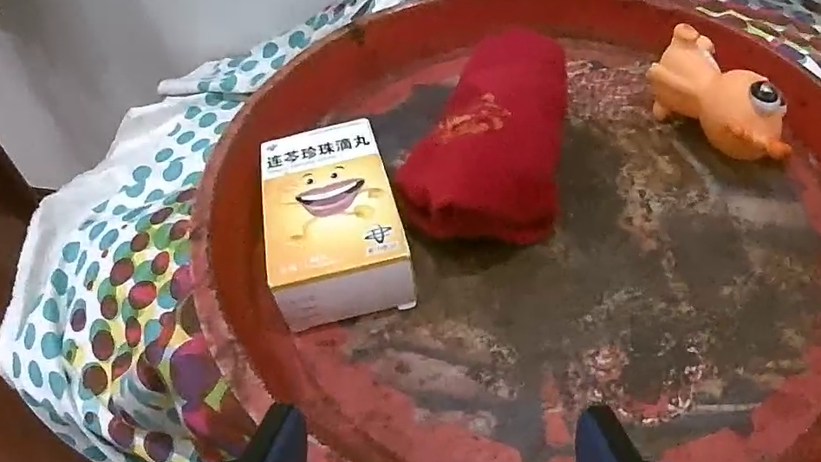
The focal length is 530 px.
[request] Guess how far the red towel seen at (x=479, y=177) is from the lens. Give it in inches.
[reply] 7.3
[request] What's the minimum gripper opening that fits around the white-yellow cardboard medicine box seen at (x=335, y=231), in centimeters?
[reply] 5.0
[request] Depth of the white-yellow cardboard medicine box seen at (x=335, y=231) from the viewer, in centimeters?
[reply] 18.8
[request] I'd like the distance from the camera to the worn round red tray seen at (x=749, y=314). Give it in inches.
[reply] 7.3
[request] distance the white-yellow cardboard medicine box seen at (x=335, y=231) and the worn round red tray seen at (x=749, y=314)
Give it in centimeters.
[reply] 16.3
